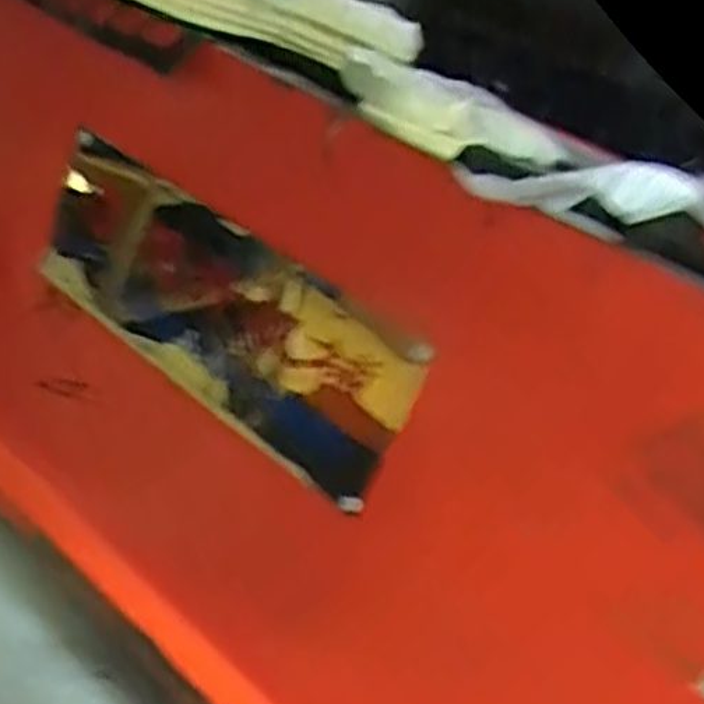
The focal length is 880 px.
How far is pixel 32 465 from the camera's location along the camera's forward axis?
2.067ft

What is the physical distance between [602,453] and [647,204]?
118 mm

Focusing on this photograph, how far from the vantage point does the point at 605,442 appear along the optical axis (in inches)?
15.53

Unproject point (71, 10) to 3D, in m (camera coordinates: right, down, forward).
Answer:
(-0.163, -0.199, 0.500)

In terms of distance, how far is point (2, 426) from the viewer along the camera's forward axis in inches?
24.54

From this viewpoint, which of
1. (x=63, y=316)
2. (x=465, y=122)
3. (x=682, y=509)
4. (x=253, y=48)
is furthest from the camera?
(x=63, y=316)

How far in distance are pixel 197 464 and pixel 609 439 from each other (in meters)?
0.26

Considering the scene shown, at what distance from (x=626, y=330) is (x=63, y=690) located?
411 millimetres

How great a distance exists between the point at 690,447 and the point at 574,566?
8.8 cm

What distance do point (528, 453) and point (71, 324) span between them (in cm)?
31.0

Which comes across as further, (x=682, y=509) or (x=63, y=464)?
(x=63, y=464)

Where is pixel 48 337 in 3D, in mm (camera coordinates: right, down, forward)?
(-202, -10, 578)

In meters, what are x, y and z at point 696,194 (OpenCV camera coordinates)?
(0.128, -0.059, 0.336)

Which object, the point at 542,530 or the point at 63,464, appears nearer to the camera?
the point at 542,530

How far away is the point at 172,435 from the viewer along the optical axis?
549mm

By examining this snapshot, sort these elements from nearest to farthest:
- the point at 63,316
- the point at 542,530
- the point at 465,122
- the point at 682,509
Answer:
the point at 682,509 < the point at 542,530 < the point at 465,122 < the point at 63,316

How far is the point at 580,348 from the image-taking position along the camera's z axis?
387mm

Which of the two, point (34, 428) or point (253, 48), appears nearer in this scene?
point (253, 48)

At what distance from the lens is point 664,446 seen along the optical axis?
37.9cm

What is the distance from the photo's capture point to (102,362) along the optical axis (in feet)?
1.84

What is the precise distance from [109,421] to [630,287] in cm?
35.8

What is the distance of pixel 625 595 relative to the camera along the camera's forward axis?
41.7 cm

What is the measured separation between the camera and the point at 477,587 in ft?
1.51
